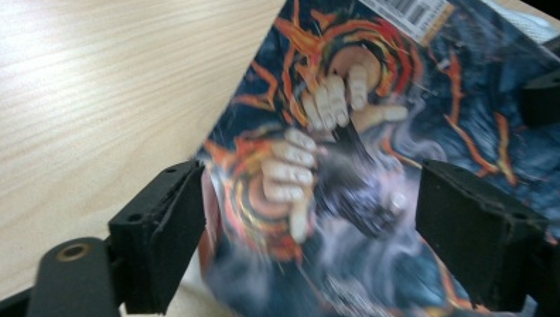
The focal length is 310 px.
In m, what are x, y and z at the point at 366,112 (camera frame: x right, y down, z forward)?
(0.043, -0.023, 0.151)

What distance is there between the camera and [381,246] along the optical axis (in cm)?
14.0

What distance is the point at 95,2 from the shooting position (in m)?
0.251

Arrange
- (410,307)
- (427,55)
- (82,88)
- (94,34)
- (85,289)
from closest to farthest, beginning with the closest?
(85,289)
(410,307)
(427,55)
(82,88)
(94,34)

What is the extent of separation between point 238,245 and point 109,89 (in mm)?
137

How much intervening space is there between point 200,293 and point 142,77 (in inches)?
5.78

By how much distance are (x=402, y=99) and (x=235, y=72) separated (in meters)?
0.124

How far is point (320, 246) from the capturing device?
5.43 inches

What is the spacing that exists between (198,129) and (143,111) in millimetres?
36

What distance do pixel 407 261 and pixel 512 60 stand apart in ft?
0.344

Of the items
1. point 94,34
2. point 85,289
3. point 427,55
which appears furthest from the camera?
point 94,34

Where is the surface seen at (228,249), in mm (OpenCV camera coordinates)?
(-22, 39, 132)

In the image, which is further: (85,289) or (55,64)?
(55,64)

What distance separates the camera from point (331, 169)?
15.9 centimetres

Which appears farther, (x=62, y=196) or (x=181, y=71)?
(x=181, y=71)

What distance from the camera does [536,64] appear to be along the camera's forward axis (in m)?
0.137

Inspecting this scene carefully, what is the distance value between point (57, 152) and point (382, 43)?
6.98 inches

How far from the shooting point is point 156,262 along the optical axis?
0.066 meters

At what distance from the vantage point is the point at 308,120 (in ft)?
0.511

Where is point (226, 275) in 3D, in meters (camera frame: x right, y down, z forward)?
(-0.023, 0.050, 0.131)

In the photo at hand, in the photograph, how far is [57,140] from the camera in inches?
6.69

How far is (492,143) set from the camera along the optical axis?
0.141m

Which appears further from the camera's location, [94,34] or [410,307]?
[94,34]
